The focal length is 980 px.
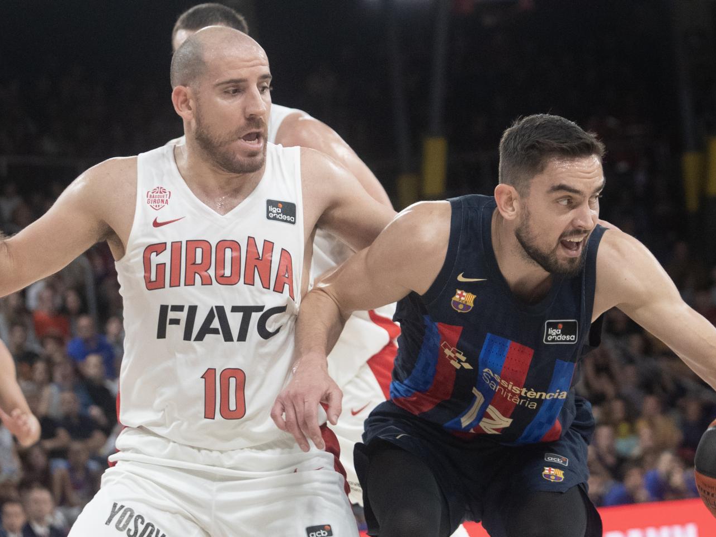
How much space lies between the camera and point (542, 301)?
3300 mm

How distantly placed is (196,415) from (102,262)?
28.7ft

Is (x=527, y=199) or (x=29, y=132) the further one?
(x=29, y=132)

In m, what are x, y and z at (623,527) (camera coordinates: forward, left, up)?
(5.64, -1.53, -1.49)

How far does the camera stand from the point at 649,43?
738 inches

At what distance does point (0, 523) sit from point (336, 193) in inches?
144

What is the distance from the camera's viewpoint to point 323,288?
354 cm

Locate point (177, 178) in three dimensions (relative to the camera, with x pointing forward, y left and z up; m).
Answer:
(3.49, 0.64, 0.32)

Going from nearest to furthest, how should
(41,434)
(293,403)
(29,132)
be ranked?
1. (293,403)
2. (41,434)
3. (29,132)

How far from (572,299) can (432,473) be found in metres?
0.76

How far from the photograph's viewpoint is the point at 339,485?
340cm

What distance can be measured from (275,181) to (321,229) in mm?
298

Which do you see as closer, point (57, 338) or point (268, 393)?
point (268, 393)

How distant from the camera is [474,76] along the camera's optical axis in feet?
60.2

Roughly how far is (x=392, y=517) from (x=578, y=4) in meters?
17.9

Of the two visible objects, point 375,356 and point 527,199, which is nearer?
point 527,199

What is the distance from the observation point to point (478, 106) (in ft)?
58.8

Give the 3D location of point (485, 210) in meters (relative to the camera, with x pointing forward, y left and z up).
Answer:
(3.48, -0.45, 0.21)

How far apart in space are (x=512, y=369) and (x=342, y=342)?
4.24 feet

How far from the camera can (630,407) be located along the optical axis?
35.8 ft

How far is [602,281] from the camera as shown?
328cm

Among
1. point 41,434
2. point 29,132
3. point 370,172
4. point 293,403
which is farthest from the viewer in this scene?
point 29,132

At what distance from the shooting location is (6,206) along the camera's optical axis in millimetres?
11665
